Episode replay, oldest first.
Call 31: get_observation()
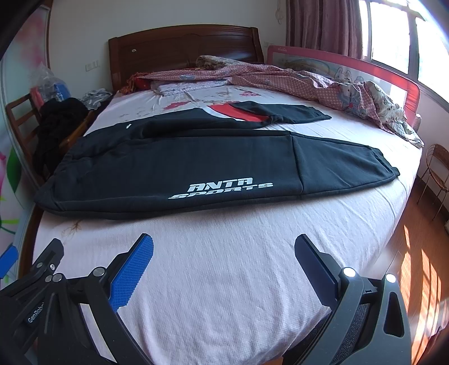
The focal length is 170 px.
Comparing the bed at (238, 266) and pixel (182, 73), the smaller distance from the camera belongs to the bed at (238, 266).
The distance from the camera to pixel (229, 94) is 73.1 cm.
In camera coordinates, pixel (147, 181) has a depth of 25.8 cm.
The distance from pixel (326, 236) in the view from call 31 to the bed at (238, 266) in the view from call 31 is 12.3 cm.
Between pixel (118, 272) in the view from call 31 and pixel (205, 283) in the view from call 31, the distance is 11.2 cm.
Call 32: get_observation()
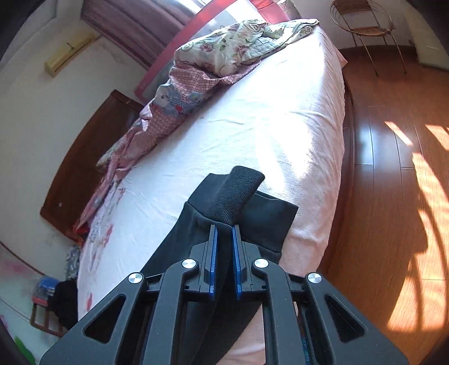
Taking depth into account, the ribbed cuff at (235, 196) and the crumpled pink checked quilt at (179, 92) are 44.6 cm apart.
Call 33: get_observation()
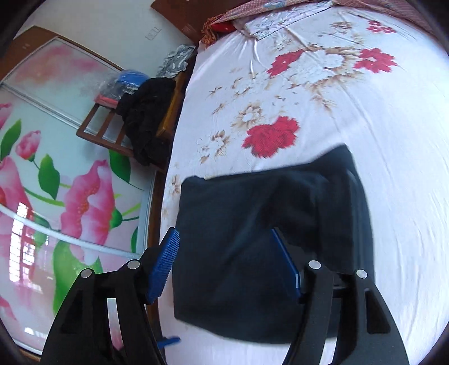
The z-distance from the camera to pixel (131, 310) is 4.5 cm.
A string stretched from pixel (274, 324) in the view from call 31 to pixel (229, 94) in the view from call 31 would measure 83.2 cm.
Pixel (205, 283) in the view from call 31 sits 15.7 cm from the camera.
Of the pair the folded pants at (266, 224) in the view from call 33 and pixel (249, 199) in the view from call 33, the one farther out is pixel (249, 199) in the view from call 33.
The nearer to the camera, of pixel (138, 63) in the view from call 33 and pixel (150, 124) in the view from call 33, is pixel (150, 124) in the view from call 33.
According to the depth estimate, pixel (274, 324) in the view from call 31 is 12.5 cm from the camera.
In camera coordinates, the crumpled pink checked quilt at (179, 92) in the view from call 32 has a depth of 45.2 cm.
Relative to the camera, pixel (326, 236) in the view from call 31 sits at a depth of 19.3 cm.
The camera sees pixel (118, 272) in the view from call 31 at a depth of 6.5 cm.
